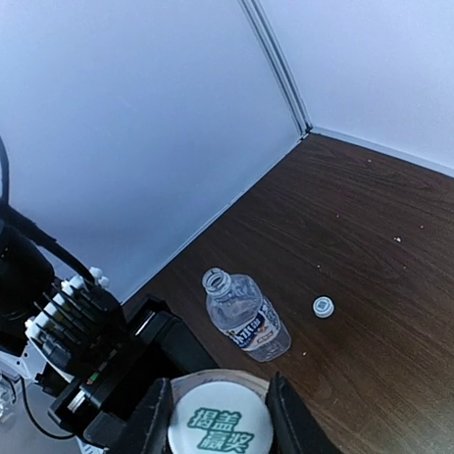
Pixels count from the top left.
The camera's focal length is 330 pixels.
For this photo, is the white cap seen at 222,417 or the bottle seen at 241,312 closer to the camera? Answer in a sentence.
Comparing the white cap seen at 222,417 and the bottle seen at 241,312, the smaller distance from the camera belongs to the white cap.
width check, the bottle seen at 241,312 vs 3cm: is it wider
yes
